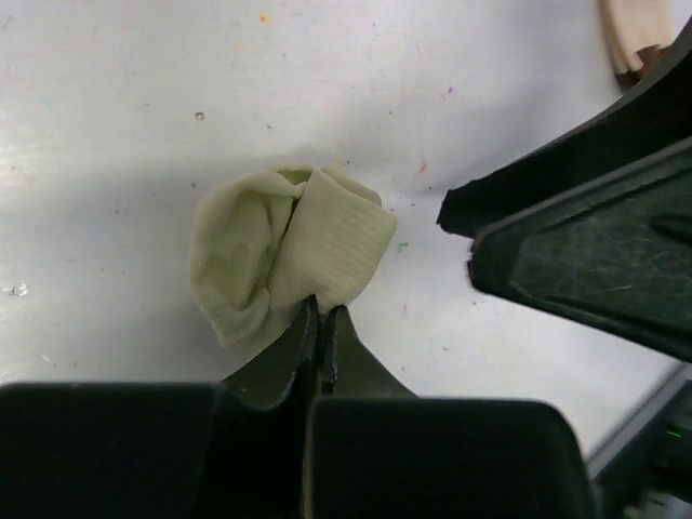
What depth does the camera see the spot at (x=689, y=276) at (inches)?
~3.2 inches
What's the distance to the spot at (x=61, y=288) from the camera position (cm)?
~12.4 centimetres
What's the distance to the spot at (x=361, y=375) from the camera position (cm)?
~8.4 centimetres
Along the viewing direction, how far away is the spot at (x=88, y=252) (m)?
~0.127 metres
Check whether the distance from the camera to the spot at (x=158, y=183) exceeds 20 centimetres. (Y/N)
N
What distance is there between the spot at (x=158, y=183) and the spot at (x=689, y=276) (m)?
~0.141 metres
